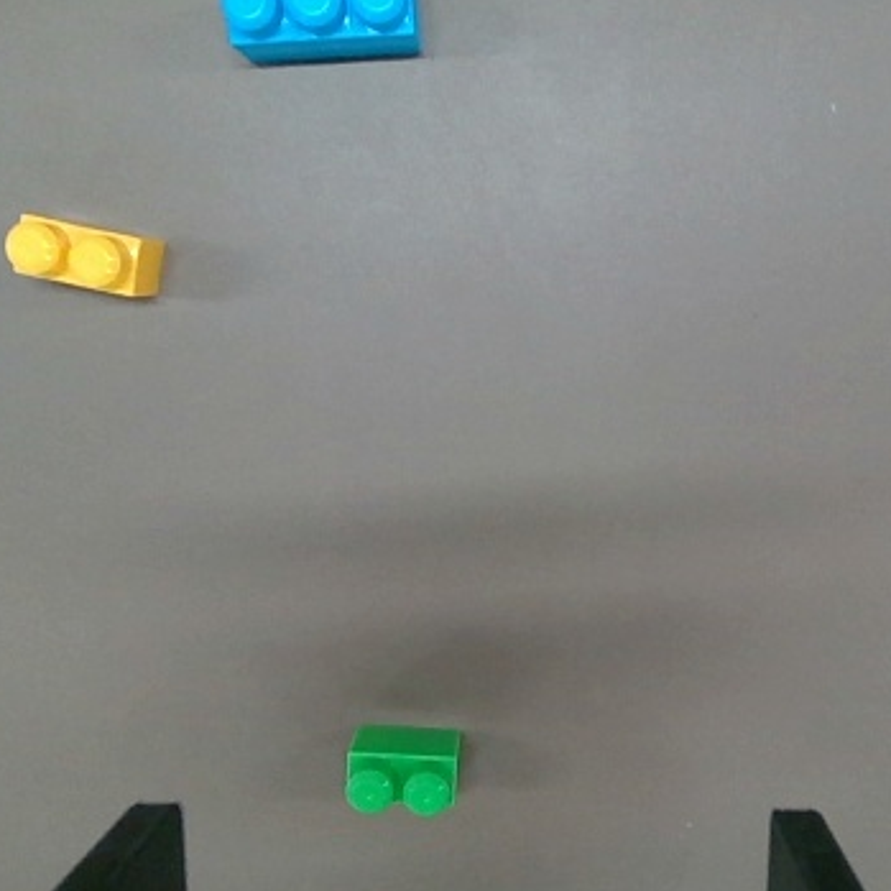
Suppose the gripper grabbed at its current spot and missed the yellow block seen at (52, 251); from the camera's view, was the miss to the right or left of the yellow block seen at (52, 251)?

Right

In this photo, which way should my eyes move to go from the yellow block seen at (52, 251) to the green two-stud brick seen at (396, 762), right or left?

Right

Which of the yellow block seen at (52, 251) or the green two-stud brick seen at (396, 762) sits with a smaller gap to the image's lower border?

The green two-stud brick

